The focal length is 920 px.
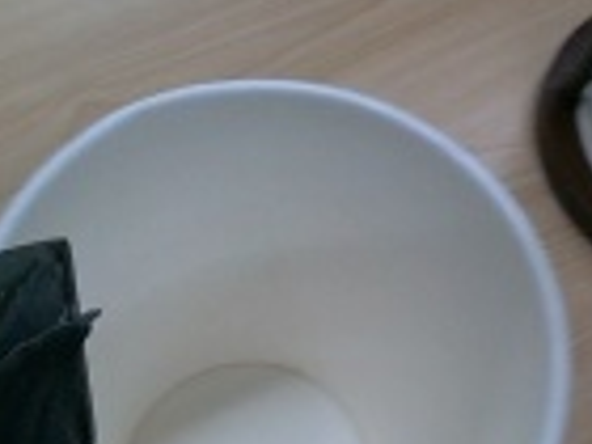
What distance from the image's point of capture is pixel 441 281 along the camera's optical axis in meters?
0.174

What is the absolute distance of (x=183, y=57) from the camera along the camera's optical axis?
0.288 m

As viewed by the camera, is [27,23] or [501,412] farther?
[27,23]

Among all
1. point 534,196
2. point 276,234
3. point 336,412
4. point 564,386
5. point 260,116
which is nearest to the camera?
point 564,386

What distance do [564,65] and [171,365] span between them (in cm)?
15.6

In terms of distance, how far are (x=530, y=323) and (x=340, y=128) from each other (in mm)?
48

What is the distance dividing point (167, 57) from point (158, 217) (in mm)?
118

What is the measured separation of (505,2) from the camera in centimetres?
31.2

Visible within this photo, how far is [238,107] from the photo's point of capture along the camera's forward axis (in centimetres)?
16.3

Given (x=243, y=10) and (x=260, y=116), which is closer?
(x=260, y=116)

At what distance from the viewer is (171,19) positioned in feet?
0.963

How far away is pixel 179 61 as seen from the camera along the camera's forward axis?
28.7 centimetres

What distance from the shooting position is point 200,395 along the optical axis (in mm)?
239

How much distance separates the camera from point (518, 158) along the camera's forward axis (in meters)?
0.283

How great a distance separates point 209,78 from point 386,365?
0.119 meters

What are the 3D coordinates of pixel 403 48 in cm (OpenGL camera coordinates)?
(3.6, 5.6, -29.8)

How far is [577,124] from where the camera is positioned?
0.272 meters

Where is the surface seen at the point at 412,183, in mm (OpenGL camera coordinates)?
(21, 7, -166)

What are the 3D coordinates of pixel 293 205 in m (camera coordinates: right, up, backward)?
(0.000, 0.003, -0.183)

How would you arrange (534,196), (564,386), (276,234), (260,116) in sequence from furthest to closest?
(534,196), (276,234), (260,116), (564,386)

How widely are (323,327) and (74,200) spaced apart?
0.245 ft

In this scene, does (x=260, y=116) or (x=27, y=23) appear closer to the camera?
(x=260, y=116)

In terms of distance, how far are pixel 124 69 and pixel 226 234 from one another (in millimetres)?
110
